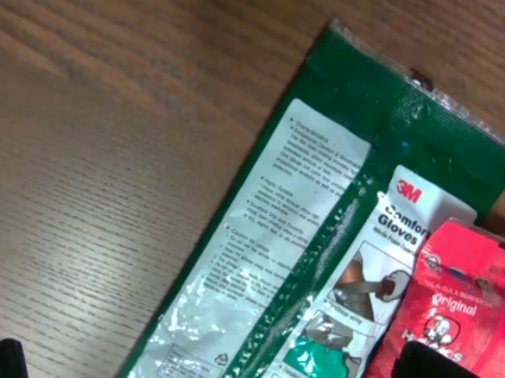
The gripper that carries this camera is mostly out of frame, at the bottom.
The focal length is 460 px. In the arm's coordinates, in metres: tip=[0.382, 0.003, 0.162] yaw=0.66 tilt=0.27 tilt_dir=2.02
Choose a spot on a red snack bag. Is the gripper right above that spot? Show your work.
Red snack bag: pixel (497, 304)
Spot straight below the gripper: (188, 207)
Error right in the picture ≈ 0.172 m
Error up in the picture ≈ -0.049 m
Picture right, in the arm's axes = (cos(yaw), sin(yaw)) = (cos(0.66), sin(0.66)) = (0.790, 0.613)
Picture up, in the arm's axes = (-sin(yaw), cos(yaw)) = (-0.613, 0.790)
Move = error right * picture right + error up * picture up = 0.172 * (0.790, 0.613) + (-0.049) * (-0.613, 0.790) = (0.166, 0.067) m
Goal = tip + move = (0.382, 0.003) + (0.166, 0.067) = (0.548, 0.070) m
Length of the move = sqrt(0.166^2 + 0.067^2) = 0.179 m
Lined up (within 0.02 m)? 0.179 >= 0.02, so no
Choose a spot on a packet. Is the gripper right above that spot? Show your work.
Packet: pixel (373, 163)
Spot straight below the gripper: (188, 207)
Error right in the picture ≈ 0.102 m
Error up in the picture ≈ 0.027 m
Picture right, in the arm's axes = (cos(yaw), sin(yaw)) = (cos(0.66), sin(0.66)) = (0.790, 0.613)
Picture up, in the arm's axes = (-sin(yaw), cos(yaw)) = (-0.613, 0.790)
Move = error right * picture right + error up * picture up = 0.102 * (0.790, 0.613) + 0.027 * (-0.613, 0.790) = (0.064, 0.084) m
Goal = tip + move = (0.382, 0.003) + (0.064, 0.084) = (0.446, 0.087) m
Length of the move = sqrt(0.064^2 + 0.084^2) = 0.106 m
Lined up (within 0.02 m)? 0.106 >= 0.02, so no
